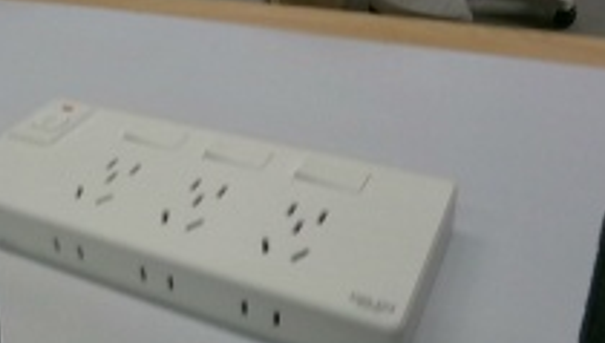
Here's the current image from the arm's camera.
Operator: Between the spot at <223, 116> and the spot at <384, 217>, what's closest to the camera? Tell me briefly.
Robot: It's the spot at <384, 217>.
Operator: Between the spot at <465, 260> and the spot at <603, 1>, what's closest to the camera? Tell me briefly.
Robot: It's the spot at <465, 260>.
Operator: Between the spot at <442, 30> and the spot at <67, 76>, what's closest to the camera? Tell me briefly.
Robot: It's the spot at <67, 76>.
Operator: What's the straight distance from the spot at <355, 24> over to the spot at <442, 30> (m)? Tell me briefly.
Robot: That's roughly 0.067 m.
